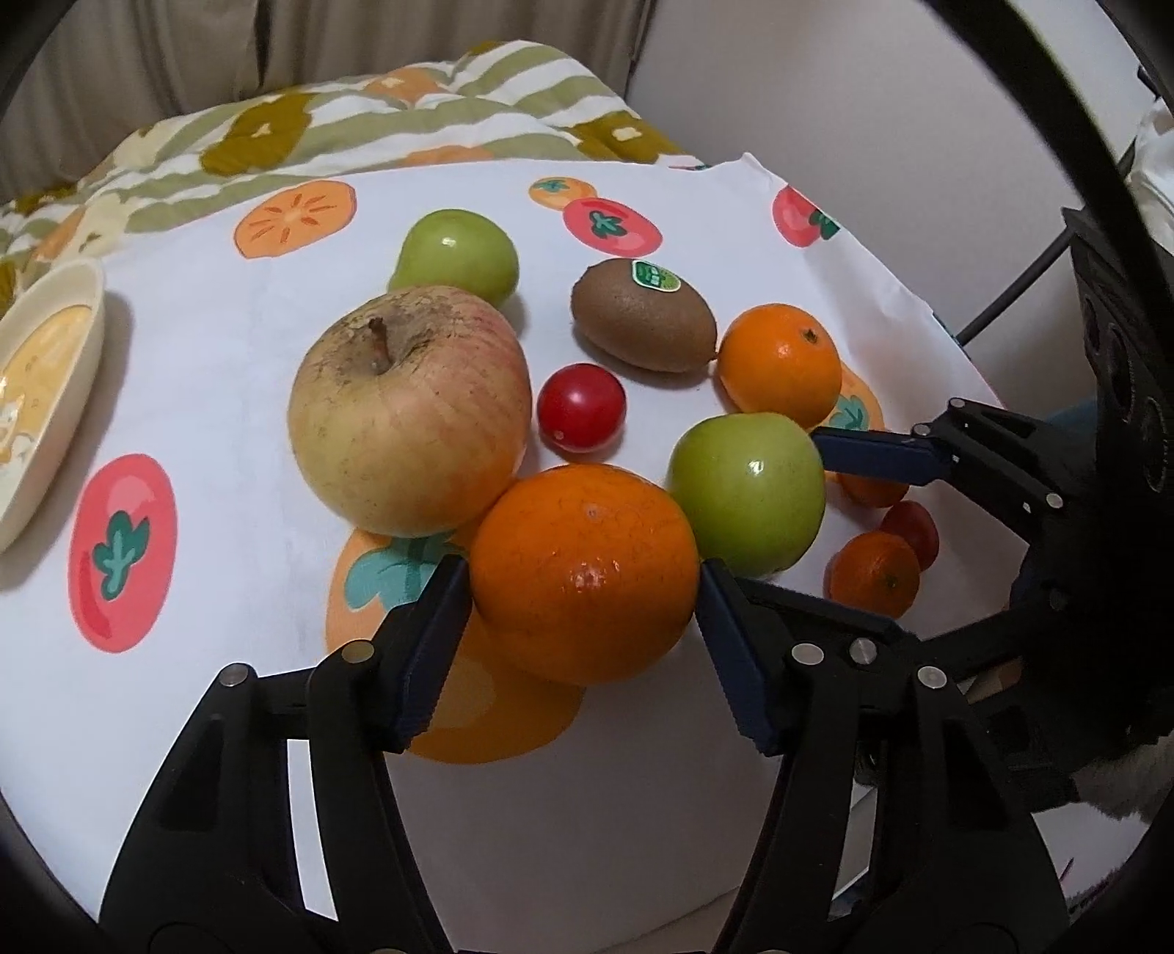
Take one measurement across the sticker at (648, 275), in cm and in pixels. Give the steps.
Real span: about 2.0 cm
Edges: (631, 268), (679, 288)
Span in pixels = sqrt((679 - 631)^2 + (288 - 268)^2) = 52 px
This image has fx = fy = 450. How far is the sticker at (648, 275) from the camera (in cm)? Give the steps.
Depth = focal length * real span / span in pixels = 450 * 2.0 / 52 = 17.3 cm
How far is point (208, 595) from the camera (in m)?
0.109
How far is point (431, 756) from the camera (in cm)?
10.5
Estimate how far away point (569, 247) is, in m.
0.226
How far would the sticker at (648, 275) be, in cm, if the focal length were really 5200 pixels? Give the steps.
Depth = focal length * real span / span in pixels = 5200 * 2.0 / 52 = 200.0 cm
